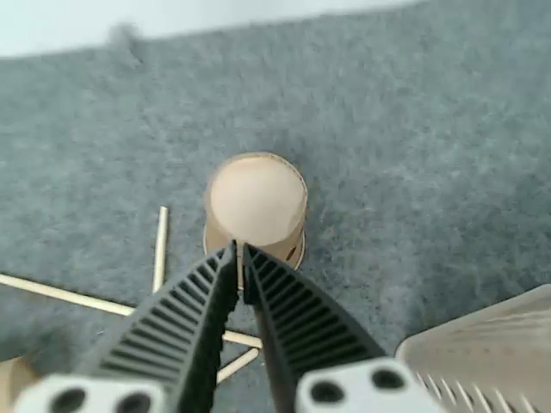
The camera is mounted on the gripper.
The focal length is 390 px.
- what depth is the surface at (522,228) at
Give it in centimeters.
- approx. 33 cm
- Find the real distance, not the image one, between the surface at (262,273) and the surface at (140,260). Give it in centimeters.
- approx. 22 cm
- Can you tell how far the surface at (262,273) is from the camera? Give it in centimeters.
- approx. 12 cm
